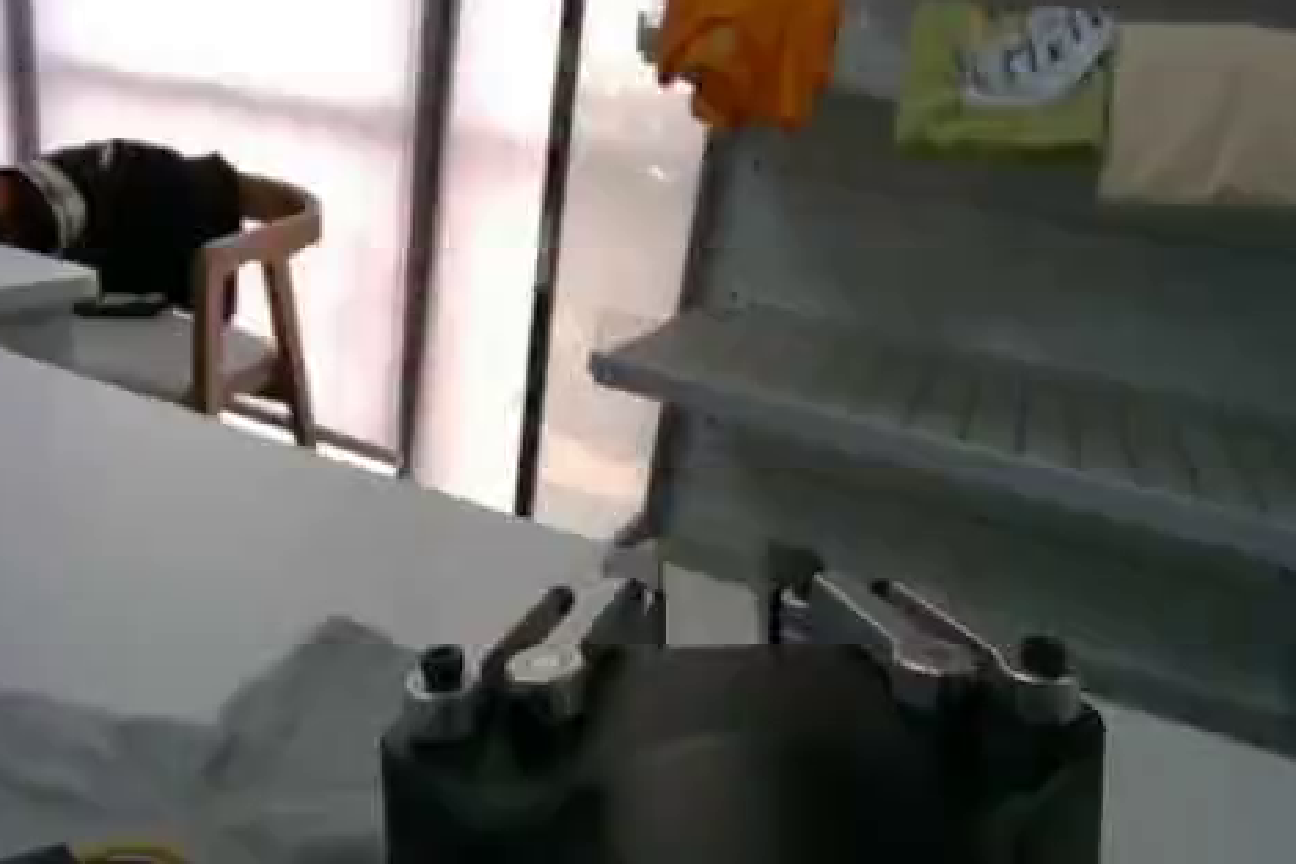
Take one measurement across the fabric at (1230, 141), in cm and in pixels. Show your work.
Real span ≈ 15.4 cm
Edges: (1229, 205), (1234, 26)
Span in the image = √((1234 − 1229)² + (205 − 26)²) = 179 px
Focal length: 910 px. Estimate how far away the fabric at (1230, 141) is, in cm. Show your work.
Distance from the camera = focal length × real span / span in the image = 910 × 15.4 / 179 = 78.3 cm
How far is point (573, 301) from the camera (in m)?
1.002
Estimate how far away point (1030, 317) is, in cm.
123.7
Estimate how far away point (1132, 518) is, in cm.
87.0
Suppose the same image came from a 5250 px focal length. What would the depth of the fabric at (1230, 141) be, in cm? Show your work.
Distance from the camera = focal length × real span / span in the image = 5250 × 15.4 / 179 = 451.7 cm
